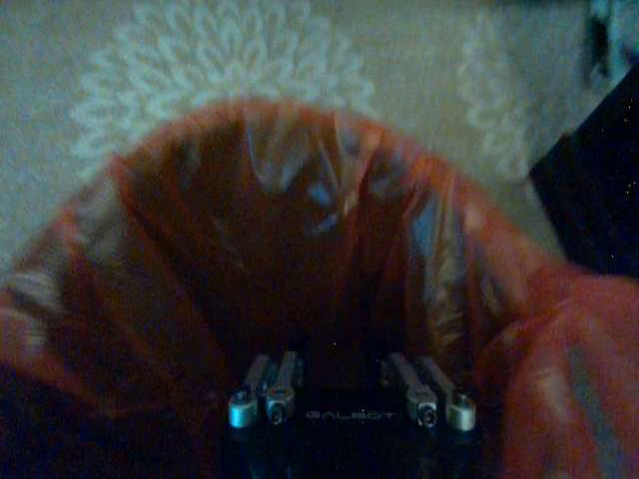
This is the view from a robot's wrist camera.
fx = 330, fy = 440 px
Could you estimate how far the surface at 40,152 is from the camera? 41.9 cm from the camera.
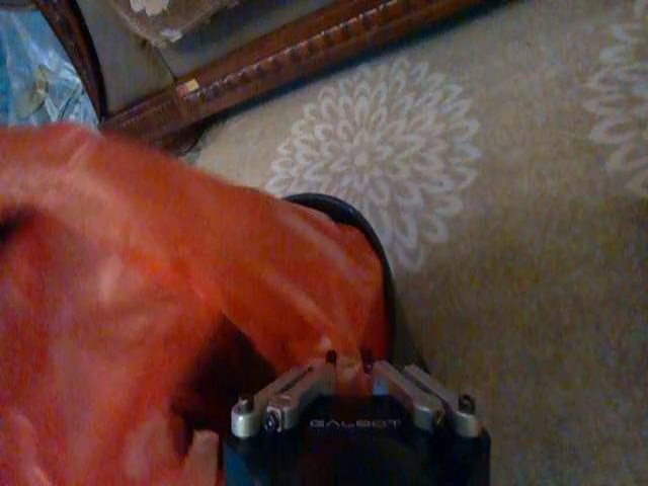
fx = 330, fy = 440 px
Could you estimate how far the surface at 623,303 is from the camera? 41.4 cm from the camera.
